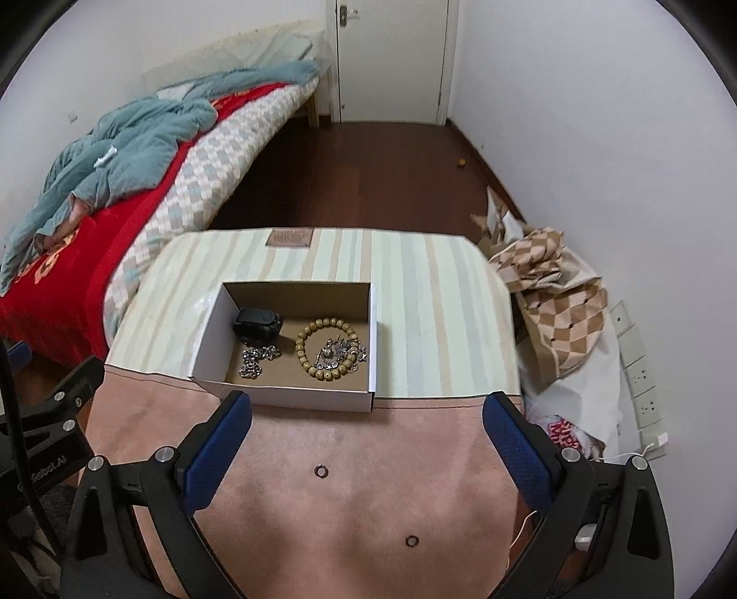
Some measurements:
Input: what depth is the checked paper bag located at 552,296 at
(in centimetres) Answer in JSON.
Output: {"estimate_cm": 67.0}
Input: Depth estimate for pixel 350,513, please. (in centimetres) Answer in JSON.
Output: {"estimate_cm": 23.0}
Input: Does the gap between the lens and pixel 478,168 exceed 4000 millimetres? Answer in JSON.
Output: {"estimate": false}
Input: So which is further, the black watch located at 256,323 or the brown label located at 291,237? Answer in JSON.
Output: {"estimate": "brown label"}
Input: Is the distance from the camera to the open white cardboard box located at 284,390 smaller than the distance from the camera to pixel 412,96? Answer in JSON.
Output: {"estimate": true}
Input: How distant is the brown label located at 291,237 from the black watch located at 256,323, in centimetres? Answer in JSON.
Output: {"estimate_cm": 20.1}
